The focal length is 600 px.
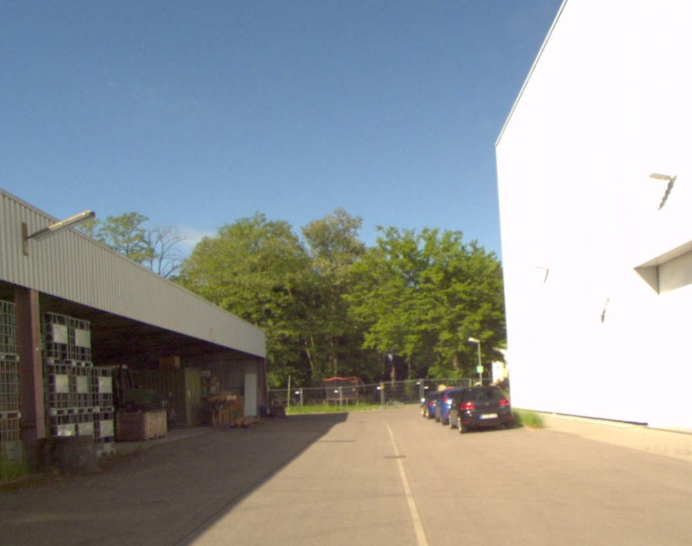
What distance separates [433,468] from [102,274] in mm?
10190

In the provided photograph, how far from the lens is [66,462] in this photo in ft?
39.5

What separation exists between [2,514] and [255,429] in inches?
704

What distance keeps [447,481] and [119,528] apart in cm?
558

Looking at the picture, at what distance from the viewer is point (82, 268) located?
15.5m

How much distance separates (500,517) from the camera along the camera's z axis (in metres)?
7.05

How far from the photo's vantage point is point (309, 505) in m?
8.54

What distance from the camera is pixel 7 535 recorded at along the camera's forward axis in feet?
23.9

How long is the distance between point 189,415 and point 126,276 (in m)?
12.0

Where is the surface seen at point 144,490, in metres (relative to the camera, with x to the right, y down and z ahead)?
(-3.58, 3.84, 10.36)

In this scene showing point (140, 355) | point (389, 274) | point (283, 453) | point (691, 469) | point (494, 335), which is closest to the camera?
point (691, 469)

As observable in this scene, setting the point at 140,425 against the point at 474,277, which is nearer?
the point at 140,425

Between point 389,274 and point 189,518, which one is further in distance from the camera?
point 389,274

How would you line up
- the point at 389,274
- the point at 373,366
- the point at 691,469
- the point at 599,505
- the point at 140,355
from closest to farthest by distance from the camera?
the point at 599,505
the point at 691,469
the point at 140,355
the point at 389,274
the point at 373,366

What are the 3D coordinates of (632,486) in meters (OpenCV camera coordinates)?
(4.26, 3.12, 8.30)

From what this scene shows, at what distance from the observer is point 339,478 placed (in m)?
11.1

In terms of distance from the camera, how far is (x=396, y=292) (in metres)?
49.6

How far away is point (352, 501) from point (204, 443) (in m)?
12.8

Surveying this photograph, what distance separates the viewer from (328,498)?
9.02 m

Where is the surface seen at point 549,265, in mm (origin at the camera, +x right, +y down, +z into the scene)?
(8263, -245, 24516)

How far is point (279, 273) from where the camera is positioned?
2176 inches

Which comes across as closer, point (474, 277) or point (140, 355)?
point (140, 355)

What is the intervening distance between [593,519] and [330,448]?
11027mm
